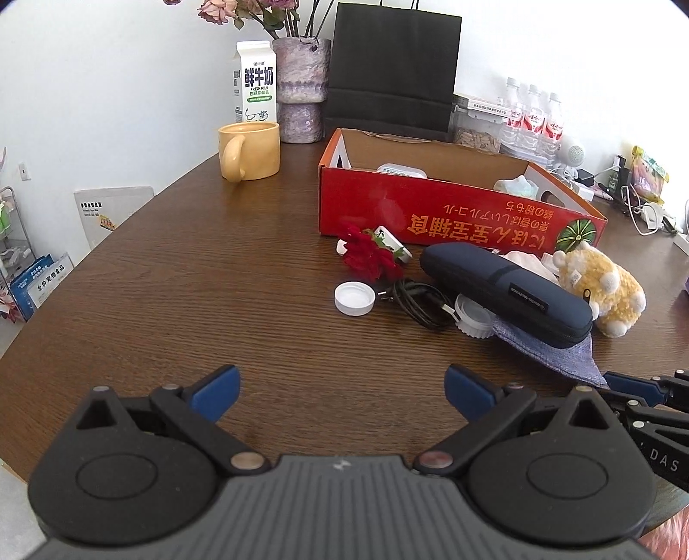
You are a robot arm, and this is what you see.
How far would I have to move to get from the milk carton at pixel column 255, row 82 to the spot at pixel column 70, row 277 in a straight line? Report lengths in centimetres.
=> Roughly 48.4 cm in a straight line.
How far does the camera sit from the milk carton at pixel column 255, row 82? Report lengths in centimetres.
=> The camera is 51.4 cm from the milk carton at pixel column 255, row 82.
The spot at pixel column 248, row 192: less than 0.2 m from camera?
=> No.
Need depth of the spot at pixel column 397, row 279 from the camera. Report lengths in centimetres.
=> That's 24.8 cm.
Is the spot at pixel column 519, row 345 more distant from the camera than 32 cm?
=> No.
